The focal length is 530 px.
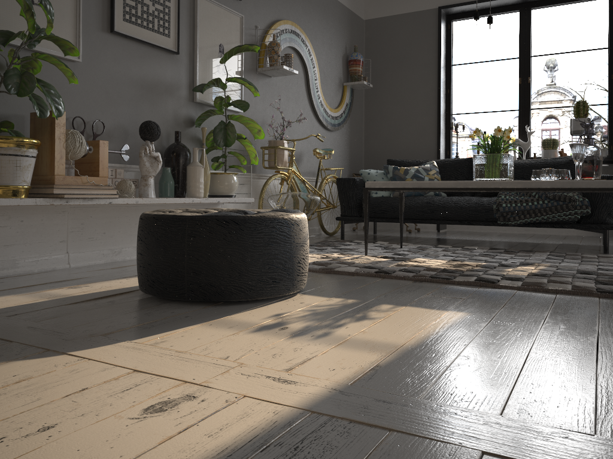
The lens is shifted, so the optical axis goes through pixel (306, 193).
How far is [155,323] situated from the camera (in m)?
1.70

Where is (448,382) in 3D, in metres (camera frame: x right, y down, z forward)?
(0.32, 0.42, 1.18)

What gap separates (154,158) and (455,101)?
35840mm

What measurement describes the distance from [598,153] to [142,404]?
314cm

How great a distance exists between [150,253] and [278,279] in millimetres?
504

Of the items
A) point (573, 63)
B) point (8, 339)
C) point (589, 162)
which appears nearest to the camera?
point (8, 339)

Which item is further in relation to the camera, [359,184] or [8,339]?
[359,184]

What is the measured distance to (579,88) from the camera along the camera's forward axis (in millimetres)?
33008

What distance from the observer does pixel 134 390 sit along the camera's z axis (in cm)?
112

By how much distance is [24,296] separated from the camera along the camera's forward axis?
2129mm

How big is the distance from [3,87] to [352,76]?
4112 millimetres

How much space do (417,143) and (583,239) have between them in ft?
6.81

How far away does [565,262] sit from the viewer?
3.27 m

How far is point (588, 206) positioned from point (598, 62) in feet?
111

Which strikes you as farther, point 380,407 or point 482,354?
point 482,354

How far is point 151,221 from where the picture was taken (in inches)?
81.0

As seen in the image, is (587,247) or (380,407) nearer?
(380,407)

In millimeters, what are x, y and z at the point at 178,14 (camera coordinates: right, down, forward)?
(-896, -1250, 3697)

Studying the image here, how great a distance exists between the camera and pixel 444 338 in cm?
154

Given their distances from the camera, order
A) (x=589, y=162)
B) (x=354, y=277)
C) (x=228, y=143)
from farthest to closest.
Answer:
(x=228, y=143) → (x=589, y=162) → (x=354, y=277)

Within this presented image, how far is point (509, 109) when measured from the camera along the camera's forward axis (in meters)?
35.0

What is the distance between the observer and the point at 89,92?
3.09 m

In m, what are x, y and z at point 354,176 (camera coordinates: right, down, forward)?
(0.57, -0.20, 6.22)
